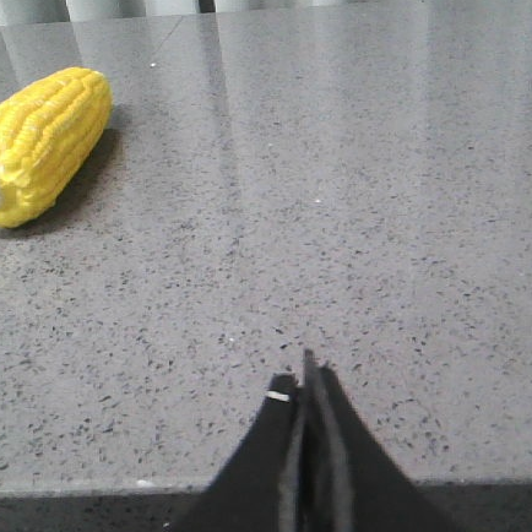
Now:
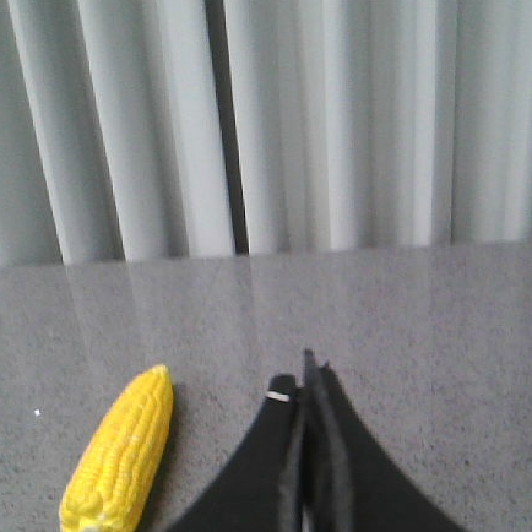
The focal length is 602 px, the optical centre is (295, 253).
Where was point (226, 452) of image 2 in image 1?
[176, 151]
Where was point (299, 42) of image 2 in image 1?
out of view
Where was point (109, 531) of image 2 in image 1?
[13, 189]
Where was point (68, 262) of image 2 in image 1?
[3, 24]
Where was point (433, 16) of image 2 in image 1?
out of view
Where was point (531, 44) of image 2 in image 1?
out of view
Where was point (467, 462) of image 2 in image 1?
[471, 146]
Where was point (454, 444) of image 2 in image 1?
[455, 134]
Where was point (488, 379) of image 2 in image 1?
[497, 85]
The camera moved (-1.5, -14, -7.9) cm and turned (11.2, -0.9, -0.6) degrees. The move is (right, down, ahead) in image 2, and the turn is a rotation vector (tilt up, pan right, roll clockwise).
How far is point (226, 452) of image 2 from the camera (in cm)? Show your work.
In image 1: (176, 151)
Lens distortion: small
With the camera's turn undone = (176, 151) rotated by (-11.2, 0.9, 0.6) degrees = (188, 269)
Disparity in y = 269 - 452 = -183 px
Pixels from centre = 269 - 253 = 16 px
Depth = (focal length * move down - pixels from centre * move ahead) / disparity = (602 * (-14) - 16 * (-7.9)) / (-183) = (-8428 - (-126.4)) / (-183) = -8301.6 / (-183) = 45.4 cm
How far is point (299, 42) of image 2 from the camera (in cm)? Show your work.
In image 1: out of view, so can't triangulate
Depth: about 73.7 cm
